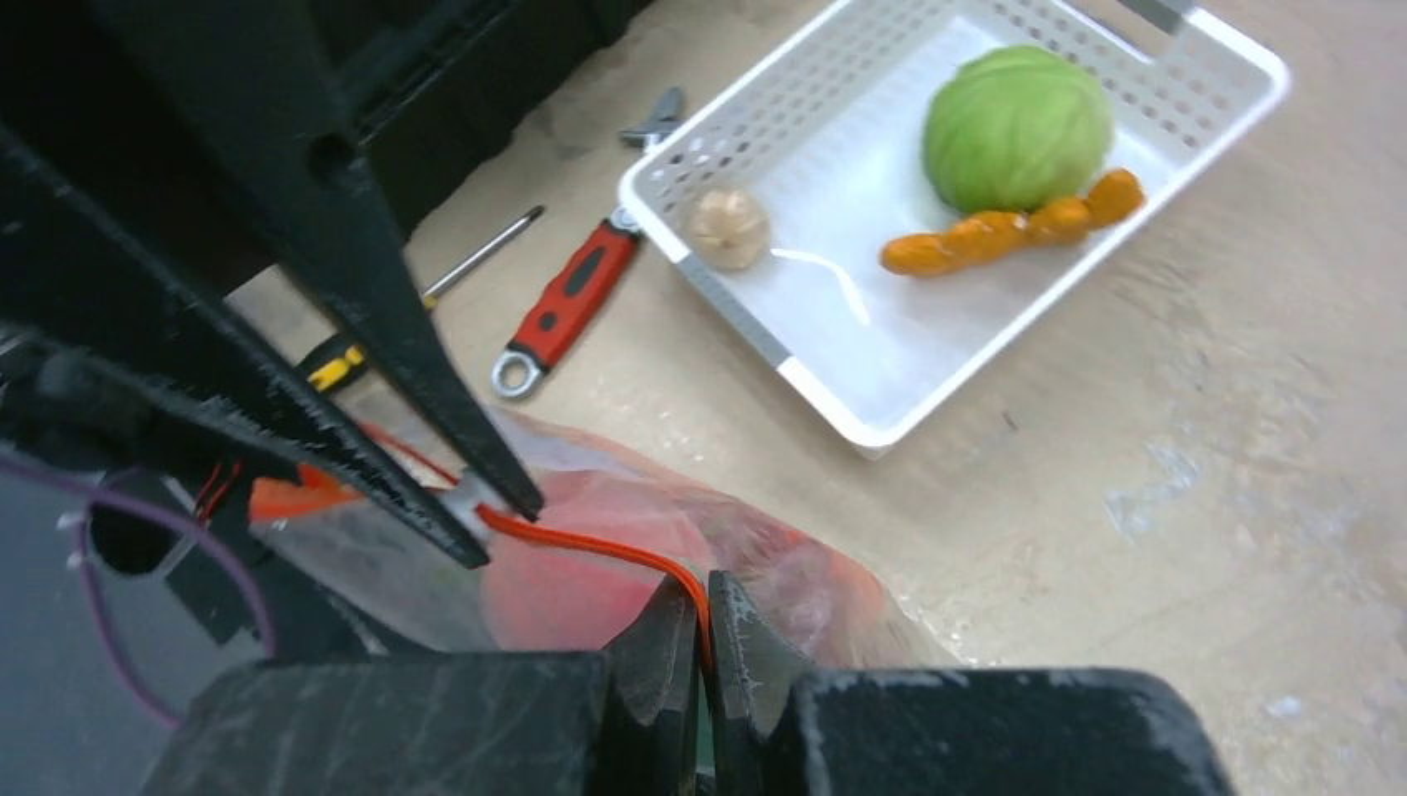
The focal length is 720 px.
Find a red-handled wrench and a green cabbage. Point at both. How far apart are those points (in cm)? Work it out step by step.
Red-handled wrench: at (569, 305), depth ~ 46.0 cm
Green cabbage: at (1017, 131), depth ~ 37.1 cm
Offset across the image ~ 26.2 cm
Depth offset = 46.0 - 37.1 = 8.9 cm
Distance = sqrt(offset across the image**2 + depth offset**2) = sqrt(26.2**2 + 8.9**2) = 27.7 cm
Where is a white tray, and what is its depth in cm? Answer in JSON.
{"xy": [871, 339], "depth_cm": 43.4}
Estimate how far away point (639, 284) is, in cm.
47.4
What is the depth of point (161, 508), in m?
0.471
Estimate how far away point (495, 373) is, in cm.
46.3
